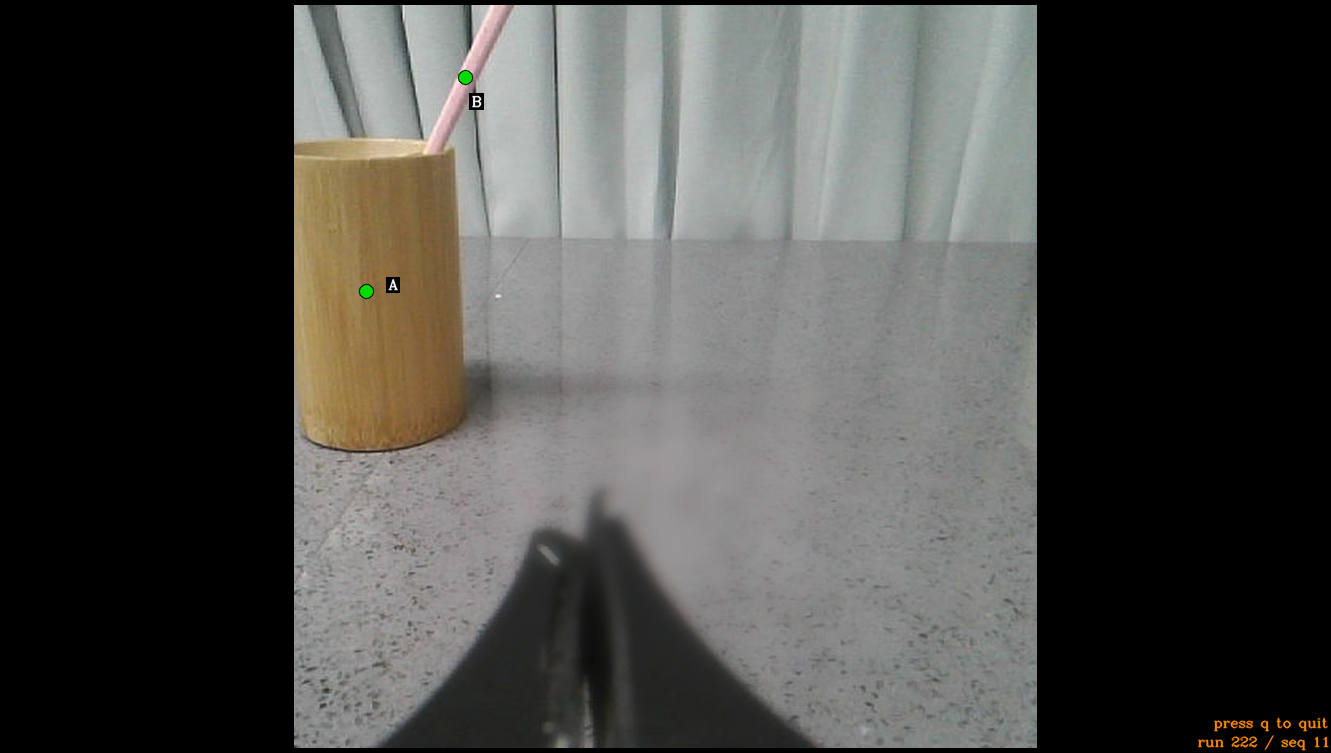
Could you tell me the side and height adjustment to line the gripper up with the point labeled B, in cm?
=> Left 4.7 centimeters, up 6.9 centimeters.
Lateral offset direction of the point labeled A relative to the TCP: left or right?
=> Left.
